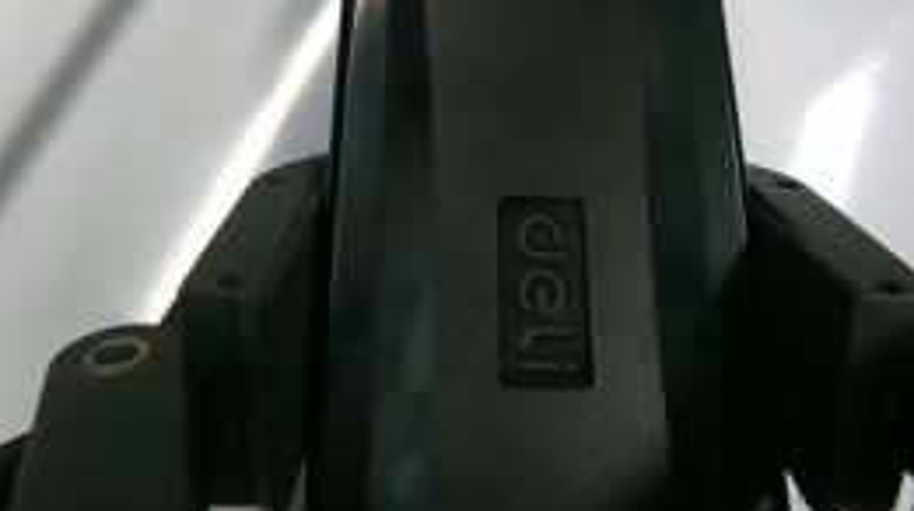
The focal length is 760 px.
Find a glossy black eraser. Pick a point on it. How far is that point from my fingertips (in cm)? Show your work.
Where the fingertips would meet: pixel (520, 218), depth ≈ 11.4 cm
Glossy black eraser: pixel (527, 204), depth ≈ 7.9 cm
Ahead = object depth - fingertip depth = 7.9 - 11.4 = -3.5 cm
Right of the fingertips ≈ -0.2 cm
Down from the fingertips ≈ -0.4 cm
Total distance = √(ahead² + right² + down²) = √((-3.5)² + (-0.2)² + (-0.4)²) = 3.5 cm
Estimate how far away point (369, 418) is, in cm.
7.0
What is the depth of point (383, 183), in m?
0.080
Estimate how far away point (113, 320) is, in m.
0.111
